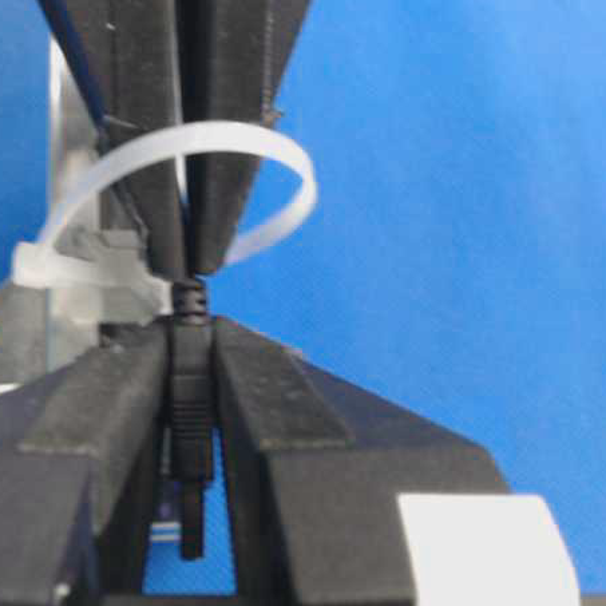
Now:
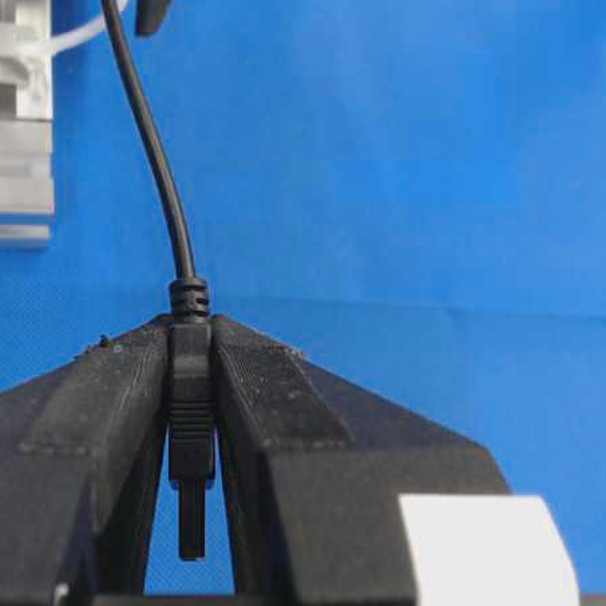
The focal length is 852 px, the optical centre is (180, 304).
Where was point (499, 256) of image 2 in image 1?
out of view
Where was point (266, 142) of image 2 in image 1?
[501, 342]
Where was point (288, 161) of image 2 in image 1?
[535, 368]
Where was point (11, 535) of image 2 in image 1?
on the gripper
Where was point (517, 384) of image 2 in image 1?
out of view
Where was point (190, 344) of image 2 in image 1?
moved
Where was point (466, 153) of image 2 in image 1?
out of view
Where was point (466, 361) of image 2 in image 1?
out of view
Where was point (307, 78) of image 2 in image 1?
[550, 238]
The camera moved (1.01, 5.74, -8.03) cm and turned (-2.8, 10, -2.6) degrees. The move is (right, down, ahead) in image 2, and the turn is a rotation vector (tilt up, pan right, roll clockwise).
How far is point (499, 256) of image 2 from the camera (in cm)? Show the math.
Match in image 1: out of view, so can't triangulate
Depth ≈ 30.0 cm
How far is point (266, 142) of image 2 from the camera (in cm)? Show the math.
Match in image 1: (501, 342)
Lens distortion: small
With the camera's turn undone = (501, 342) rotated by (2.8, -10, 2.6) degrees = (339, 310)
Disparity in y = 310 - 142 = 168 px
Pixels from centre = 310 - 304 = 6 px
Depth = (focal length · move down - pixels from centre · move ahead) / disparity = (852 · 5.74 - 6 · (-8.03)) / 168 = (4890.48 - (-48.18)) / 168 = 4938.66 / 168 = 29.4 cm
